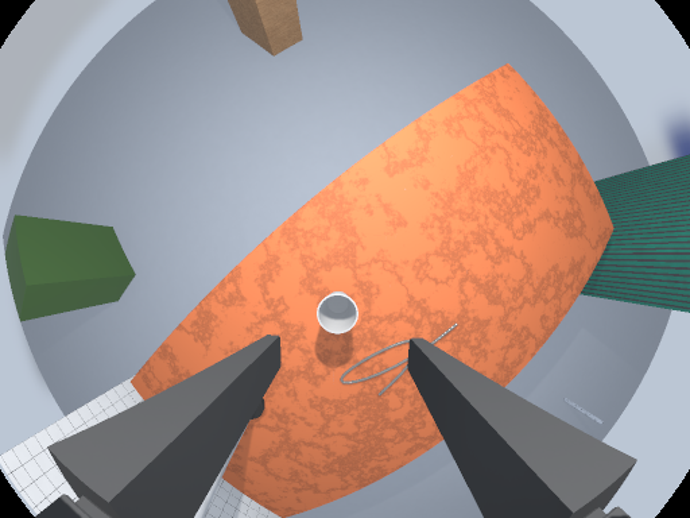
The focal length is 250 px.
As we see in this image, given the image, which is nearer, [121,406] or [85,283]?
[121,406]

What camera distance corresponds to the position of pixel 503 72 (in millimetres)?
515

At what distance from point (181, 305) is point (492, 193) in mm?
1786

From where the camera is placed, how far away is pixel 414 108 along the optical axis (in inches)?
56.79

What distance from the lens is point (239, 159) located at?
1.427 metres

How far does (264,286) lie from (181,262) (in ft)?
4.263

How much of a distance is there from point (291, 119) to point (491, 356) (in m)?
1.626

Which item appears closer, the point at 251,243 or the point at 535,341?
the point at 535,341

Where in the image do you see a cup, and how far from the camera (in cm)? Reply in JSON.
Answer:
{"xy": [337, 313], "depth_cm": 50.7}

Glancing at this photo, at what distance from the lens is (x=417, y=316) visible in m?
0.517

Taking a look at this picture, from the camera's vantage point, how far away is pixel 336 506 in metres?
1.470

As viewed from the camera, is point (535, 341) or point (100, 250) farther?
point (100, 250)

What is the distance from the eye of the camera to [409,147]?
0.513 m

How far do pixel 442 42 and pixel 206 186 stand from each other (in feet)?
7.158

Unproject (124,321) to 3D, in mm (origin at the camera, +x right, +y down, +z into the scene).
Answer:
(-1765, 502, 1422)

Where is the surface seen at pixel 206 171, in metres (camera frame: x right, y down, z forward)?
(-0.915, -0.576, 1.424)

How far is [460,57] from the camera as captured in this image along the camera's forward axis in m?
1.443

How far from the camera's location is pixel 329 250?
0.512 meters
